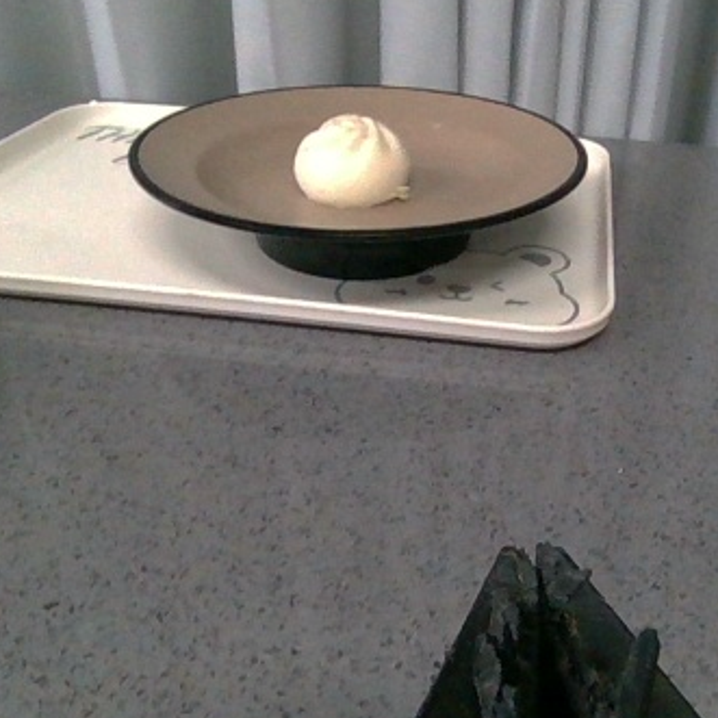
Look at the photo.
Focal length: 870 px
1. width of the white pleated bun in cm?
5.7 cm
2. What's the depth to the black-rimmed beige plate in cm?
48.0 cm
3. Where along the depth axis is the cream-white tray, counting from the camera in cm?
46.5 cm
